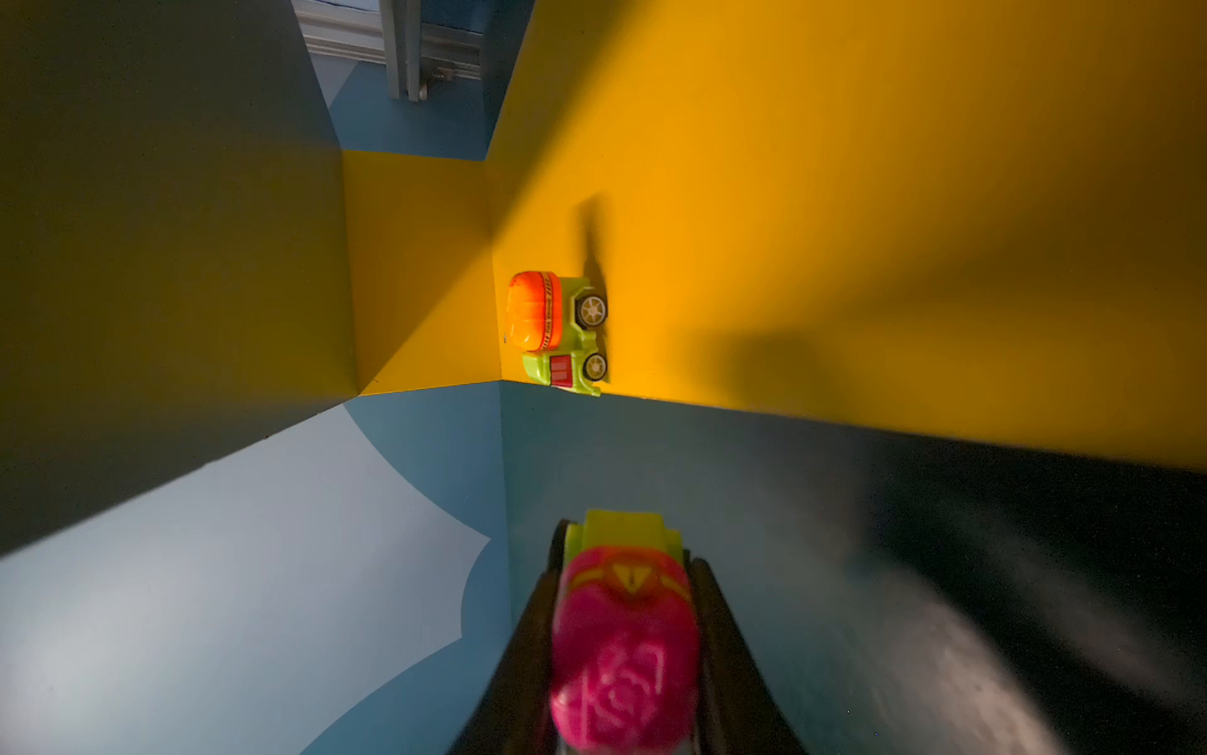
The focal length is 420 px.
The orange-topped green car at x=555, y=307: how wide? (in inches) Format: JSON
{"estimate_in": 1.5}
